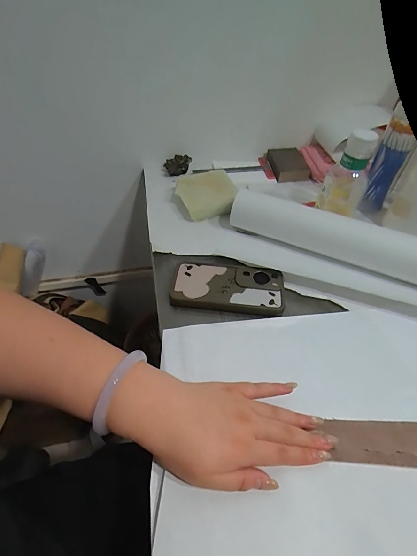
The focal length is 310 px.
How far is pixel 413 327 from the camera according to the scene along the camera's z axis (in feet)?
1.383

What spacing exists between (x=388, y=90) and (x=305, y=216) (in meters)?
0.398

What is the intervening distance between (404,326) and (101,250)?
0.727 metres

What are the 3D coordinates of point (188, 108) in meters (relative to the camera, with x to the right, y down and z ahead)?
(-0.033, -0.275, 0.497)

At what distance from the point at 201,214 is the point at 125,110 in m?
0.202

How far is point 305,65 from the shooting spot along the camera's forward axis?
546 mm

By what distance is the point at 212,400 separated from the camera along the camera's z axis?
306mm

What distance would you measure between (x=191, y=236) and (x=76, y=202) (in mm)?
326

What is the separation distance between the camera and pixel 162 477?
30.3 centimetres

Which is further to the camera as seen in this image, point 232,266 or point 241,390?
point 232,266

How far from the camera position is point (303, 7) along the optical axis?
44.7cm

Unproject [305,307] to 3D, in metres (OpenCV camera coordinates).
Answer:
(0.142, 0.044, 0.448)

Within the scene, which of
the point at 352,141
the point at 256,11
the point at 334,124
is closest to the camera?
the point at 256,11

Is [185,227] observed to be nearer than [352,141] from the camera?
No

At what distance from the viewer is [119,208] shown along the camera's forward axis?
0.762 metres

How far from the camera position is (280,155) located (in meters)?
0.687

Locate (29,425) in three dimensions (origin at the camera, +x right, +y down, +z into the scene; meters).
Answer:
(-0.475, 0.391, 0.812)

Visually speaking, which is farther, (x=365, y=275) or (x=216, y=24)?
(x=365, y=275)

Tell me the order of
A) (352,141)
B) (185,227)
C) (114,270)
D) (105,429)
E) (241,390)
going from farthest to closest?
1. (114,270)
2. (185,227)
3. (352,141)
4. (241,390)
5. (105,429)

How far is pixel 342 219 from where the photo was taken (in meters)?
0.474

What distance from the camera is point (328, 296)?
450 millimetres

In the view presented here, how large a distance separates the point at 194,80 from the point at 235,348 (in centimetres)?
38.1

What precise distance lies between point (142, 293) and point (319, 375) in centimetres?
64.3
